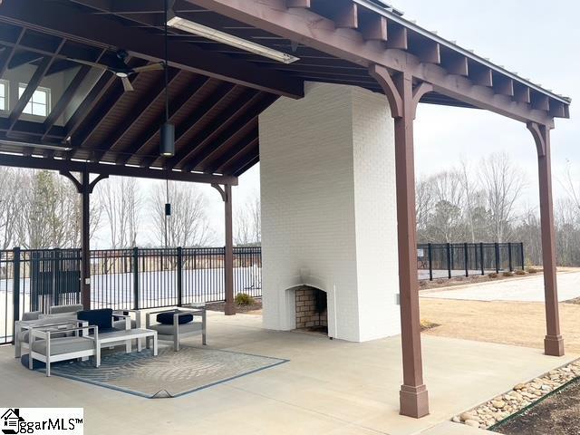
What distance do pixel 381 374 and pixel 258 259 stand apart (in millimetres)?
11944

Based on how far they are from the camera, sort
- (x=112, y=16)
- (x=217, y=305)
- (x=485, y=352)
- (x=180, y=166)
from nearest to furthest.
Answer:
(x=112, y=16) < (x=485, y=352) < (x=180, y=166) < (x=217, y=305)

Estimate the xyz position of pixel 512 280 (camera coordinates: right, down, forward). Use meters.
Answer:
(10.16, 2.88, 21.70)

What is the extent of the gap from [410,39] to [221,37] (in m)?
2.29

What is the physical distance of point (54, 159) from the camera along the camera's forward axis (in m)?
10.7

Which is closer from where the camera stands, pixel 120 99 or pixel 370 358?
pixel 370 358

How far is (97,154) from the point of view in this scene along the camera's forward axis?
36.4ft

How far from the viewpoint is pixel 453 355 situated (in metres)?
7.47

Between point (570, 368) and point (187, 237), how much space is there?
104ft

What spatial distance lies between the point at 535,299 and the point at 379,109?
887cm

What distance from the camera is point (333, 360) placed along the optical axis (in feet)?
24.1

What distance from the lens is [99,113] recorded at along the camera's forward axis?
10000 millimetres

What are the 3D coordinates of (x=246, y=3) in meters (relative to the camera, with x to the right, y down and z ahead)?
(-0.37, -1.83, 4.05)

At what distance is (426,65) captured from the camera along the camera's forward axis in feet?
19.1

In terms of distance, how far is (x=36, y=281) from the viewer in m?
10.7

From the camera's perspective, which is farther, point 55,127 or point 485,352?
point 55,127

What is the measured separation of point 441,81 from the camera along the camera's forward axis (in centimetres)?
602

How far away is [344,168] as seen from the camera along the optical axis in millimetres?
9109

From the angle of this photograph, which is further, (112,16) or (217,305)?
(217,305)

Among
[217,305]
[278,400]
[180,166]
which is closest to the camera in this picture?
[278,400]

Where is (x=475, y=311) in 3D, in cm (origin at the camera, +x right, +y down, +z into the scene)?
(489, 247, 1253)

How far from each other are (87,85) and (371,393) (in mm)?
7991

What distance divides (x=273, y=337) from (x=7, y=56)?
21.9 ft
